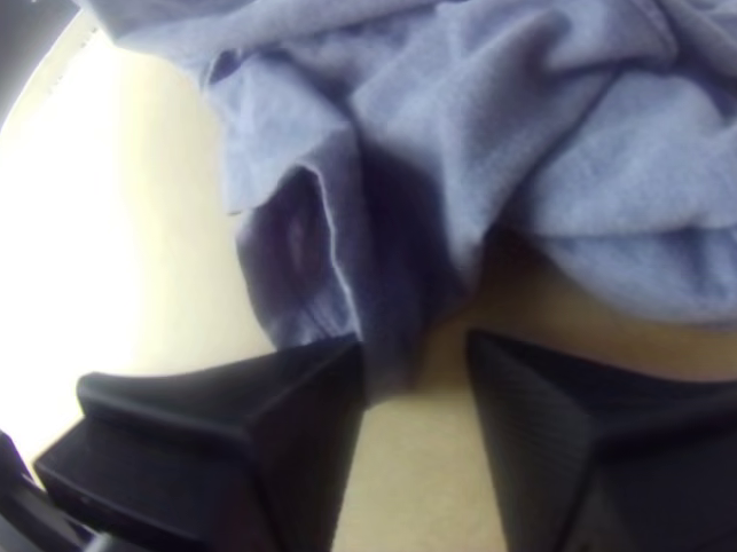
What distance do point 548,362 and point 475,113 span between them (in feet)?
0.184

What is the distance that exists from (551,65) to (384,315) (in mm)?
77

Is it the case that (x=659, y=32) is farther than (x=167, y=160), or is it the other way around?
(x=167, y=160)

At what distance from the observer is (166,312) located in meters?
0.163

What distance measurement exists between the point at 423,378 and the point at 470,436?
2.4 centimetres

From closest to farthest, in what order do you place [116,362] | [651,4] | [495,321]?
[651,4]
[495,321]
[116,362]

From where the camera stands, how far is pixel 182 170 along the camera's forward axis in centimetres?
18.3

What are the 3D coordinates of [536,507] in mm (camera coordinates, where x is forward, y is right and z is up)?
(58, 28, -43)

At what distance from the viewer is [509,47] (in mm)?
76

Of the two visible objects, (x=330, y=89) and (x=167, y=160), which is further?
(x=167, y=160)

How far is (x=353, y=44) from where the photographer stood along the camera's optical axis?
4.50 inches

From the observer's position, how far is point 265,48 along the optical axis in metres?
0.133

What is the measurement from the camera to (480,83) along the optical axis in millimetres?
79

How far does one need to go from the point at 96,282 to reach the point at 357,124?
18.4cm

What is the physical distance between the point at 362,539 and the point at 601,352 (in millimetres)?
100

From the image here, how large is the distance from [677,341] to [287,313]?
4.85 inches

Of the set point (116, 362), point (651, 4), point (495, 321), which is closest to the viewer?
point (651, 4)

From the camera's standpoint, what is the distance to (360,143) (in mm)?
106

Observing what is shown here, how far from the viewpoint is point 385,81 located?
104 millimetres

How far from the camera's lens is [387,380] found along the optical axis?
114 millimetres

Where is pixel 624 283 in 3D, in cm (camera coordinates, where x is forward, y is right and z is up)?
(8.3, 6.3, -0.3)

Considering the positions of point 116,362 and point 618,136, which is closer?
point 618,136

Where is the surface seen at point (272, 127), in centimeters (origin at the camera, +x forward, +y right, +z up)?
(12.4, -3.4, 4.9)
